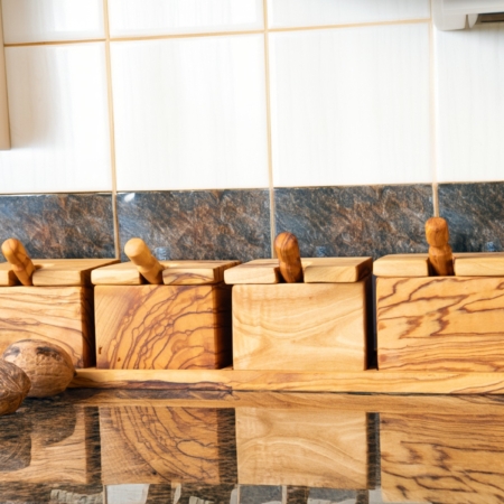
the wooden container with lid at (161, 314) - width: 3.1 inches
width (the white ceramic tile at (351, 105)): 4.7 inches
the dark stone border tile at (355, 218) length estimate: 3.9 inches
the dark stone border tile at (355, 218) z-depth: 30.8 inches
true length of the wooden jar lid at (168, 273): 3.4 inches
